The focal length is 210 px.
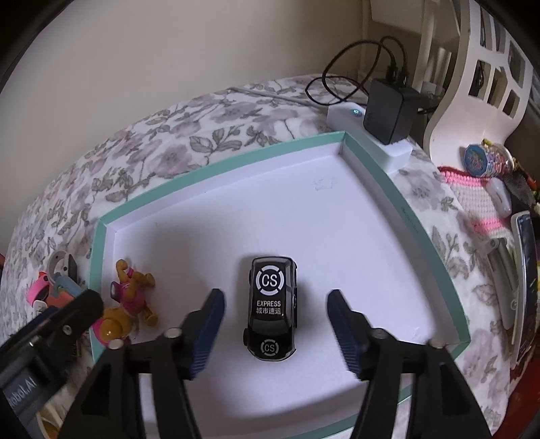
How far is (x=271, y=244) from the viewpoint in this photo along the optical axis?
16.9 centimetres

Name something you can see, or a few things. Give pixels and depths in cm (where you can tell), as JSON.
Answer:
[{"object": "black adapter", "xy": [388, 111], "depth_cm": 14.9}, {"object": "white chair", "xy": [473, 78]}, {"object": "box floor", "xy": [354, 236], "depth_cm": 16.6}, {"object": "black toy car", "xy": [272, 312], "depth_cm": 11.8}, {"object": "toy dog", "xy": [127, 306], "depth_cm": 12.8}]

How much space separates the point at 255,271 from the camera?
13.1 centimetres

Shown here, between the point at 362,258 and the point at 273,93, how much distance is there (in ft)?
1.03

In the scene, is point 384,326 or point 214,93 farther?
point 214,93

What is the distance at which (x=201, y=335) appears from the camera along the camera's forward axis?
0.253 feet

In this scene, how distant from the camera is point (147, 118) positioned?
13.13 inches

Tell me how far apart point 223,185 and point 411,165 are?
0.727ft

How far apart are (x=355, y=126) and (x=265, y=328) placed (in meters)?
0.22

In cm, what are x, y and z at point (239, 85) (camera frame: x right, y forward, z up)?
(-7.2, 34.4, 31.7)

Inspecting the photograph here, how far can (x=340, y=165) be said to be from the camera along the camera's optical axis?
20.4 centimetres

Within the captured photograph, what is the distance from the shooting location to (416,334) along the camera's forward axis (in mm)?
122

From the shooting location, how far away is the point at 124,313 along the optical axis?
0.13 m

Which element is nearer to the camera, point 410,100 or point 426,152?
point 410,100

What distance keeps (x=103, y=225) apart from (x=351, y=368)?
25.6cm

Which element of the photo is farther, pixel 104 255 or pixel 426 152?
pixel 426 152

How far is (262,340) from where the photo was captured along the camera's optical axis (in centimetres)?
11.7

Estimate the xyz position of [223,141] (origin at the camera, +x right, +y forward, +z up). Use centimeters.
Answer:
(-6.5, 24.4, 12.5)
